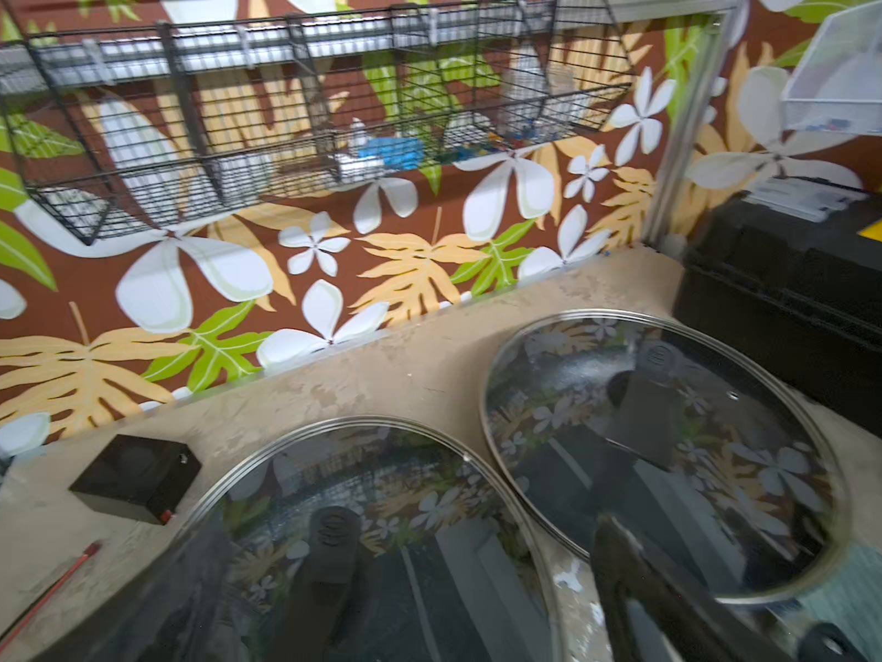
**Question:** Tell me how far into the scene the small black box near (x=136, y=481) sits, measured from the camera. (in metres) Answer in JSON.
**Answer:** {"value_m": 0.40}

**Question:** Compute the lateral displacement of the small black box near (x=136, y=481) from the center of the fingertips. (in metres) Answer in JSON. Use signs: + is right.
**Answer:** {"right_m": -0.30}

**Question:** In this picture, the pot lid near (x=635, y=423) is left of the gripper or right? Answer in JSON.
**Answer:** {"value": "right"}

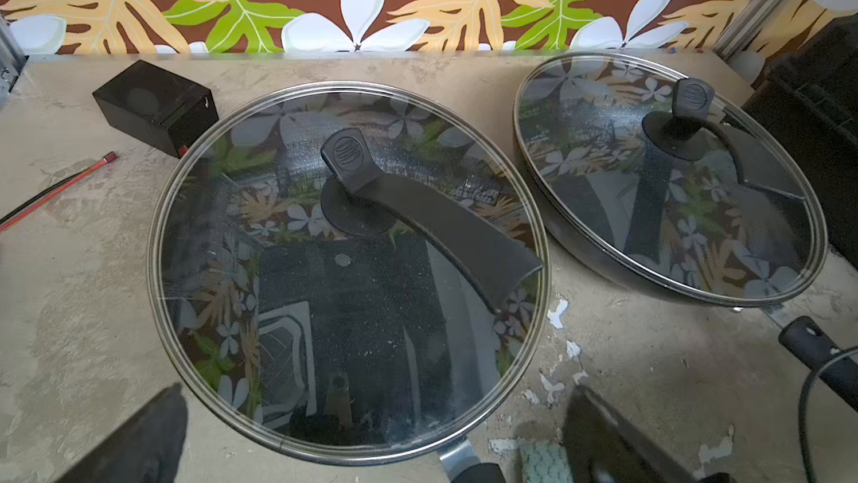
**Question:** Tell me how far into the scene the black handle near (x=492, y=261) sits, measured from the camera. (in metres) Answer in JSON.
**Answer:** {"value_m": 0.20}

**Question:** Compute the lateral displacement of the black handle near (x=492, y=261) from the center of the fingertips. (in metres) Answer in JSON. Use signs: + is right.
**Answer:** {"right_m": 0.06}

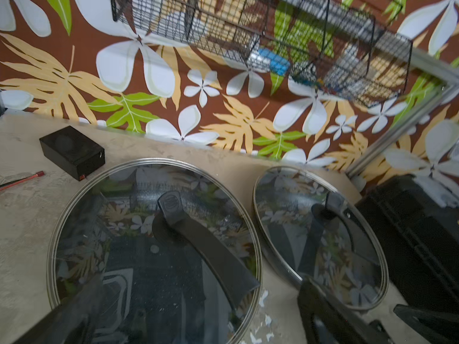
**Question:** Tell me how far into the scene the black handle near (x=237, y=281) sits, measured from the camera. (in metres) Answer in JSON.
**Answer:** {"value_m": 0.20}

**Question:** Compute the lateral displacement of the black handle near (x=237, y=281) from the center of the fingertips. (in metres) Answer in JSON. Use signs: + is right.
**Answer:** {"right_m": 0.04}

